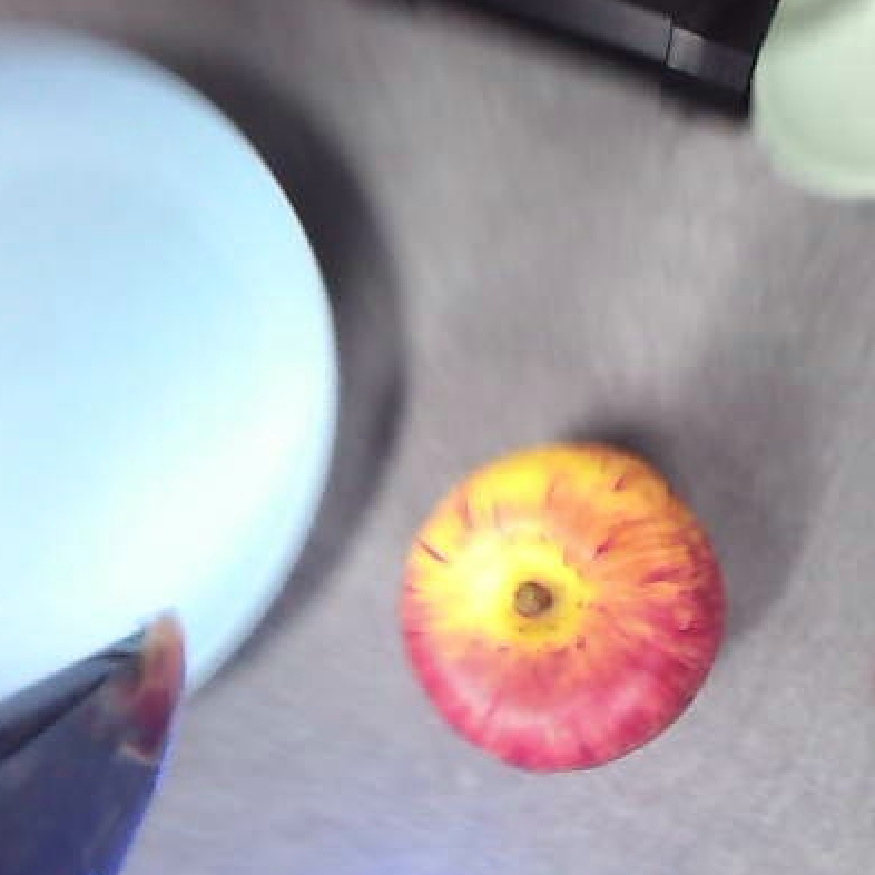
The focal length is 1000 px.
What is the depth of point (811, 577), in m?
0.257
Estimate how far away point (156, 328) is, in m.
0.289
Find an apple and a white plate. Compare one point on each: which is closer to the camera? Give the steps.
Apple: pixel (566, 602), depth ≈ 20.5 cm
White plate: pixel (76, 343), depth ≈ 29.2 cm
Comparison: 20.5 < 29.2
Closer: apple
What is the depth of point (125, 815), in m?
0.092
